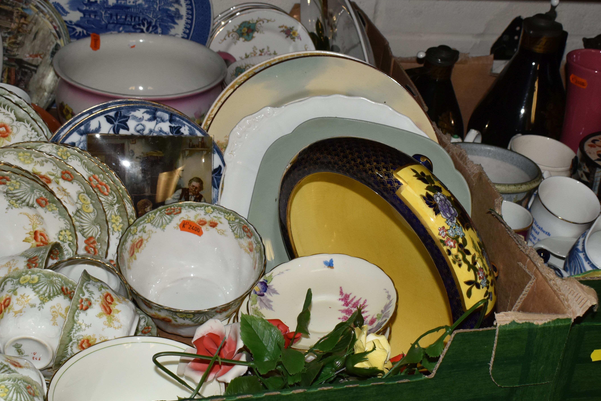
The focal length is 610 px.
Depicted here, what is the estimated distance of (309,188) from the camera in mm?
677

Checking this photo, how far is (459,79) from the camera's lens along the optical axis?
1.01 m

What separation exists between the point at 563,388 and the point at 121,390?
410 millimetres

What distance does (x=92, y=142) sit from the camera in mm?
686

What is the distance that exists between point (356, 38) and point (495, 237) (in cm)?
38

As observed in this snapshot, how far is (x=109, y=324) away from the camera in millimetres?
572

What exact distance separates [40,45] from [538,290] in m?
0.78

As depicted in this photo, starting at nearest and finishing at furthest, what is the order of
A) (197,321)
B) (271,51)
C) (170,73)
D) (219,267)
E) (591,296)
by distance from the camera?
1. (591,296)
2. (197,321)
3. (219,267)
4. (170,73)
5. (271,51)

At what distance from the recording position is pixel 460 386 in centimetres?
48

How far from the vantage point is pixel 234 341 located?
501 mm

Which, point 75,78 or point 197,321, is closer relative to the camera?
point 197,321

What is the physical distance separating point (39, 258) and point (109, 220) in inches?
4.3

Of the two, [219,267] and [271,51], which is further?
[271,51]

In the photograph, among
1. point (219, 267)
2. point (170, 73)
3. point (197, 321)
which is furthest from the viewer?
point (170, 73)

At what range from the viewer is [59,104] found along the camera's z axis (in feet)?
2.50

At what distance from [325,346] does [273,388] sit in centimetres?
5

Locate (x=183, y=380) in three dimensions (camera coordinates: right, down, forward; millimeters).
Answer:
(-99, 152, 524)

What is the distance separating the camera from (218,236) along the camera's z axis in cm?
70

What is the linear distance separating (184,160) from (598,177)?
20.2 inches

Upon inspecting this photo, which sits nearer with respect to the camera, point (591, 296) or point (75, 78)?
point (591, 296)

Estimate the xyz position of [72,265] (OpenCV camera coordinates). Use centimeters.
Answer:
(-23, 6, 63)

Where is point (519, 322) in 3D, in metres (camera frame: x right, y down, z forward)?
(0.17, 0.09, 0.46)

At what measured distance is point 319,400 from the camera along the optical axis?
0.45m
